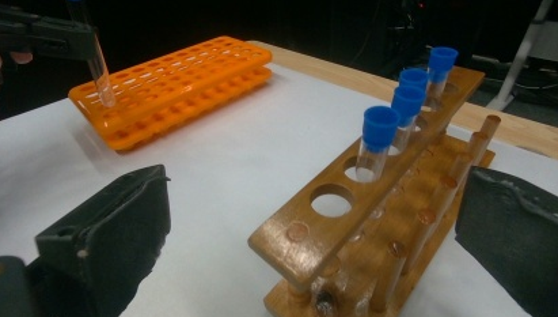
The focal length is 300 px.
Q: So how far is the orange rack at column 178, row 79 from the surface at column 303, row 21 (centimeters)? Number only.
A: 128.4
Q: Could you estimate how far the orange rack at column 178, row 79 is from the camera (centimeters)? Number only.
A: 37.7
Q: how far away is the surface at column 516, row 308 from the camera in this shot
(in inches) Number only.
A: 7.2
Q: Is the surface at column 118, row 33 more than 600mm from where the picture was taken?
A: Yes
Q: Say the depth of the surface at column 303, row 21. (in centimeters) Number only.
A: 148.8
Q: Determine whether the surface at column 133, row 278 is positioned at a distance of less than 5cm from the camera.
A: No
